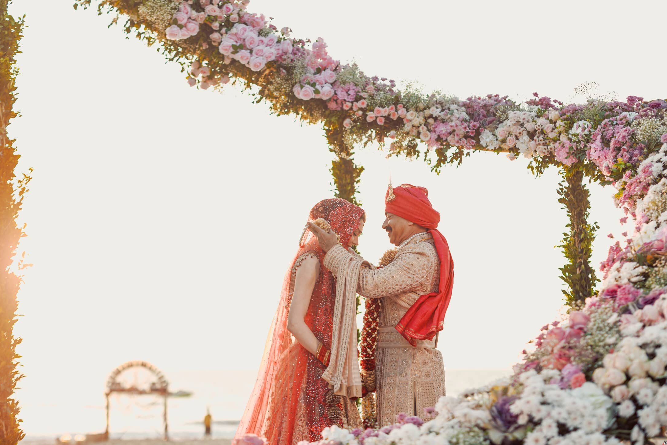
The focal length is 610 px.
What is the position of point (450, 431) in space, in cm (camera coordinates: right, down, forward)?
(50, 88, 262)

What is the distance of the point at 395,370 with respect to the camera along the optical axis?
4.34 m

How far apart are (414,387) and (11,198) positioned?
3210 mm

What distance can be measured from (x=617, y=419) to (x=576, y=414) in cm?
24

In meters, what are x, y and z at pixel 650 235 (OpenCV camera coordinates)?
(1.92, 0.08, 3.71)

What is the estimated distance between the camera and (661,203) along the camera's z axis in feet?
13.3

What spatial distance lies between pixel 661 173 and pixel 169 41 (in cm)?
384

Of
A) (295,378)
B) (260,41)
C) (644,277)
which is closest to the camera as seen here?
(644,277)

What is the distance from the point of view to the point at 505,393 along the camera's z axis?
271cm

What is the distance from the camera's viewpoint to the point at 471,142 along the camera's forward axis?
18.6 feet

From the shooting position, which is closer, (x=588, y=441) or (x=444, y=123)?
(x=588, y=441)

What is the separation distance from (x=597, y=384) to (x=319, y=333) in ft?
6.64

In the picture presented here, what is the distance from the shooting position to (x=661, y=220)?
153 inches

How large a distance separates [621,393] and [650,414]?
0.13 metres

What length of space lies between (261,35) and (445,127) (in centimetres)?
182

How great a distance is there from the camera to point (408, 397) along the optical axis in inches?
167

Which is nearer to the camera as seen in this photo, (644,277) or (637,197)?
(644,277)

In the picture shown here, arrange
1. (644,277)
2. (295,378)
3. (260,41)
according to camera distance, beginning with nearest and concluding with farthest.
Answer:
(644,277)
(295,378)
(260,41)

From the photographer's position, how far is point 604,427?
2.48 meters

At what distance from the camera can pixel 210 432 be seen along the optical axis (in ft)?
81.6

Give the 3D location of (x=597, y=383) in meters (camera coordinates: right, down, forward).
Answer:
(1.14, 0.69, 2.67)

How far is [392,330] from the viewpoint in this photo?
173 inches

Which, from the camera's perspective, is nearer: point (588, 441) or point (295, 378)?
point (588, 441)
